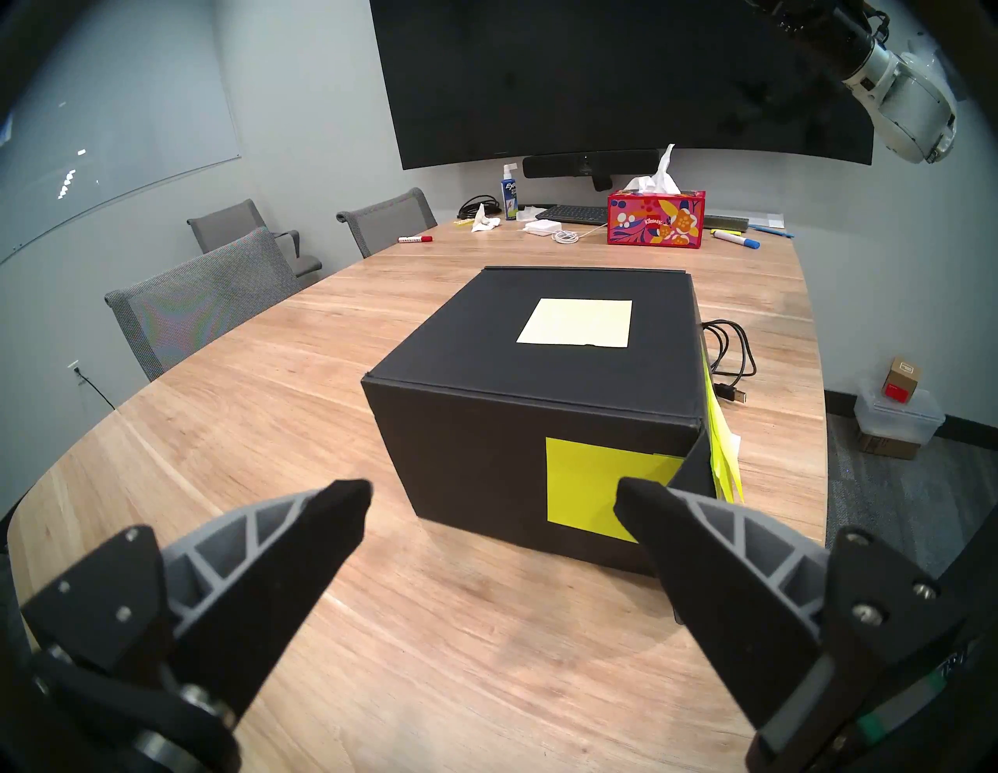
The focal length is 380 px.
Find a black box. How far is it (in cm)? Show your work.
Pixel: (476, 409)
Edges: (374, 416), (707, 422)
Span in pixels = √((707 − 374)² + (422 − 416)²) = 333 px
Real span ≈ 20.7 cm
Depth = focal length × real span / span in pixels = 380 × 20.7 / 333 = 23.6 cm
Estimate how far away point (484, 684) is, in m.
0.223
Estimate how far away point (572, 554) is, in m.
0.282
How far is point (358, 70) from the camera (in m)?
1.487
